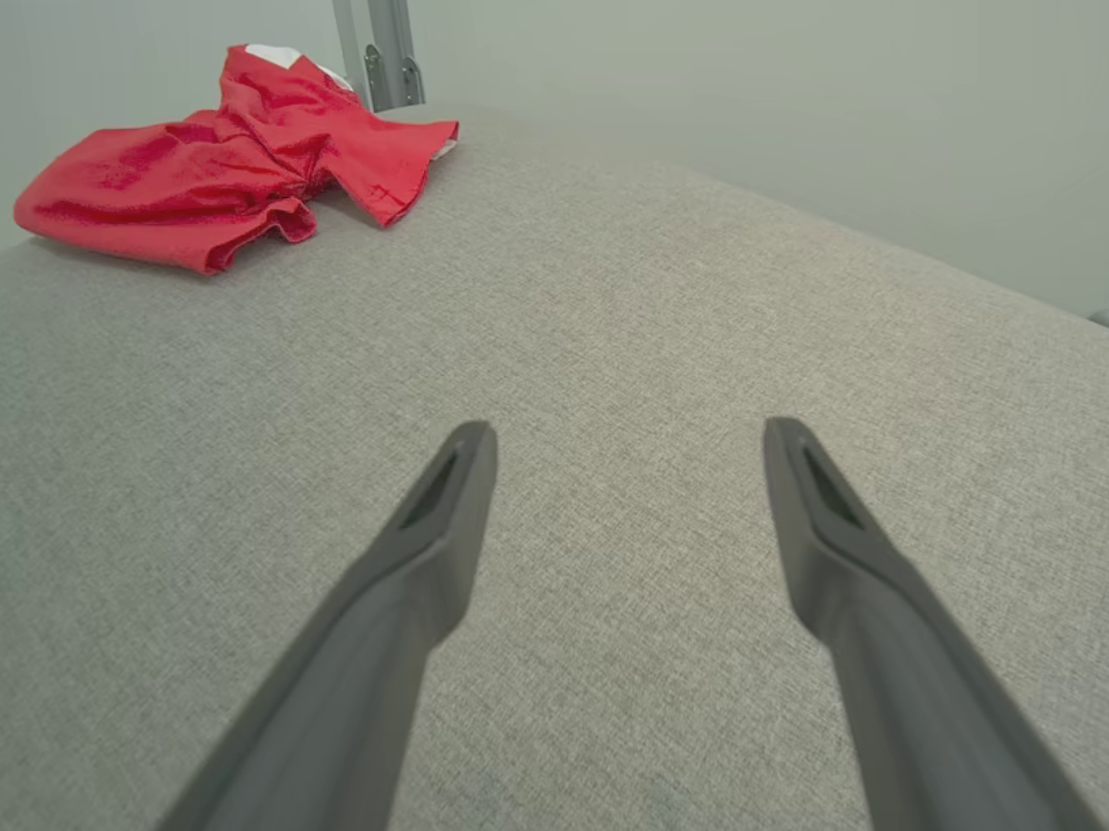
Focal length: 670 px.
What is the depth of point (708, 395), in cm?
29.6
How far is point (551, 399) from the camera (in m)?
0.29
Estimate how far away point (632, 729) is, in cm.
19.9
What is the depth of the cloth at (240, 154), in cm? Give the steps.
Physical size ≈ 22.5 cm
Endpoints: (16, 215), (378, 118)
Size in the image = √((378 - 16)² + (215 - 118)²) = 375 px
Depth = focal length · physical size / size in the image = 670 · 22.5 / 375 = 40.2 cm
